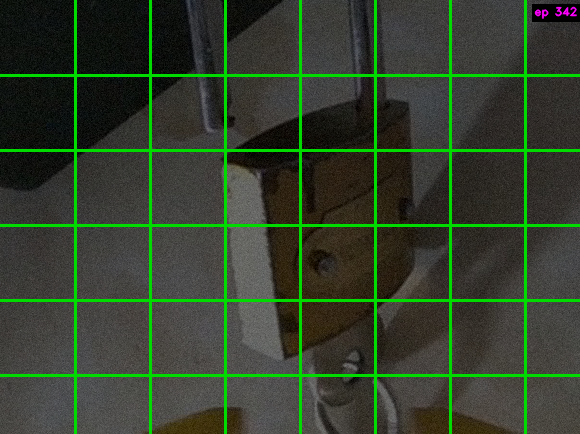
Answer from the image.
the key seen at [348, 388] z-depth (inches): 4.6
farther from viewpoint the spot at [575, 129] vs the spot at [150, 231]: spot at [150, 231]
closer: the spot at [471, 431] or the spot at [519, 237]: spot at [471, 431]
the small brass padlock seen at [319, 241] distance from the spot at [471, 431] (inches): 1.1
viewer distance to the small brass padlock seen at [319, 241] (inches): 3.6
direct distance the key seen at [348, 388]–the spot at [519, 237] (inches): 1.4
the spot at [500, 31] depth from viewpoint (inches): 4.4
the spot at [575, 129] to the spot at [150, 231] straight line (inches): 3.4
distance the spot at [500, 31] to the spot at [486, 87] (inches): 0.3
